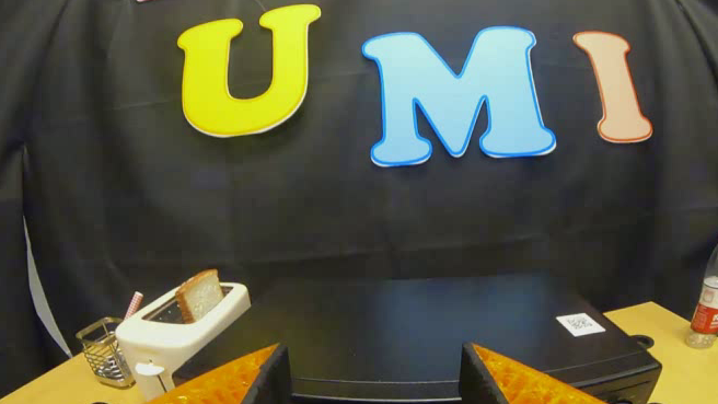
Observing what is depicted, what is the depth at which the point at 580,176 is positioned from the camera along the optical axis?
23.48 inches

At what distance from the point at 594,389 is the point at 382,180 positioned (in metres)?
0.521

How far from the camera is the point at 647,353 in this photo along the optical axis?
151 mm

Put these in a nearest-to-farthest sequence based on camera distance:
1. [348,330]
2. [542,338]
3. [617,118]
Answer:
[542,338]
[348,330]
[617,118]

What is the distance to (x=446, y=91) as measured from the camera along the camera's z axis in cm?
61.0

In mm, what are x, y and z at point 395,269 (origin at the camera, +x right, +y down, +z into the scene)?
(66, 141, 629)

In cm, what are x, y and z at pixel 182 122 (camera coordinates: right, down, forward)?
(-36.4, -18.6, 64.1)

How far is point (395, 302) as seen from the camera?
0.323 meters

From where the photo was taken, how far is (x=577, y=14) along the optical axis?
22.87 inches

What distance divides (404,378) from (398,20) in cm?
69.1

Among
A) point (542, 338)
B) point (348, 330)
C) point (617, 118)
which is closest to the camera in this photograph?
point (542, 338)

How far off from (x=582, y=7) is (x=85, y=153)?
1.249 meters

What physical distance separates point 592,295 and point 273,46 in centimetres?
89.2

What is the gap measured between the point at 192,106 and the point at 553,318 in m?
0.720

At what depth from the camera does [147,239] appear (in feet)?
2.123

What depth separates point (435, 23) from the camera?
0.610 m

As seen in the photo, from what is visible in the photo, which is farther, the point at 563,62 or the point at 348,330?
the point at 563,62

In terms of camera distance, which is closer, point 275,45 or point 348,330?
point 348,330

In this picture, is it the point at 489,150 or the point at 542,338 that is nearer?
the point at 542,338

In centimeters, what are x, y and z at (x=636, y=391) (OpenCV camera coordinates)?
(17.1, 13.8, 13.4)

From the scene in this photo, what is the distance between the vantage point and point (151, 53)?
640 millimetres

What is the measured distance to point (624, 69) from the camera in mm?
572

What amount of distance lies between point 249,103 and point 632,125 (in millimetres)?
805
